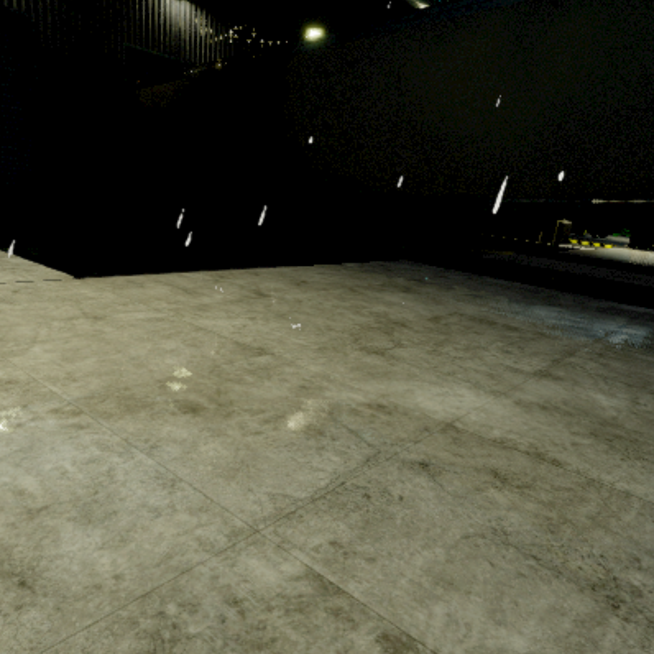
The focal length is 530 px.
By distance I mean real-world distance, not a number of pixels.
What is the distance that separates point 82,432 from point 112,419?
153 millimetres

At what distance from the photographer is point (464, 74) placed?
797 cm

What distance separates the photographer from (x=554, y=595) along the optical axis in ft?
4.67

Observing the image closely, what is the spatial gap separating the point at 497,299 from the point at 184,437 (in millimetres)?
4791

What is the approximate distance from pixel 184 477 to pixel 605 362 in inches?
132

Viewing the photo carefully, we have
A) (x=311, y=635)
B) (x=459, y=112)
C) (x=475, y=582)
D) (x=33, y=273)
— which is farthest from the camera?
(x=459, y=112)

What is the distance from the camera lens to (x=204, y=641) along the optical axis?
1.16 m

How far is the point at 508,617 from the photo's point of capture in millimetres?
1327

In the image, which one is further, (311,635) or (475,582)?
(475,582)

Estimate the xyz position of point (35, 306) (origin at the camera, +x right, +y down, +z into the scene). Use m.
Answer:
(-2.07, -0.13, 3.77)

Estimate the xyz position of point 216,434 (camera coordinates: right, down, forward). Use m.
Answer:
(-0.46, 0.46, 2.16)

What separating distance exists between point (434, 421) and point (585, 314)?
404cm

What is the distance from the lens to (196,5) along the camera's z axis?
14.4m

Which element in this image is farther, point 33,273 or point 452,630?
point 33,273

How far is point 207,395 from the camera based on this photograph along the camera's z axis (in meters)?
2.55

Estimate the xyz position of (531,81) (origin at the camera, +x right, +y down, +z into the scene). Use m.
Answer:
(2.76, -3.27, 7.38)

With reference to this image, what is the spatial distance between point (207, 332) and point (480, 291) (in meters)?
4.05

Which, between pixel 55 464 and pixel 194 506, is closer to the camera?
pixel 194 506

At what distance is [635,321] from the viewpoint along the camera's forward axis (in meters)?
5.72

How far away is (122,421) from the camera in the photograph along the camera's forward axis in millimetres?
2187

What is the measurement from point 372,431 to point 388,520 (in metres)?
0.67

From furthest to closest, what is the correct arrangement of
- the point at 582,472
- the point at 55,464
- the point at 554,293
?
the point at 554,293
the point at 582,472
the point at 55,464

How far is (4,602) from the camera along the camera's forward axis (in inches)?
47.8
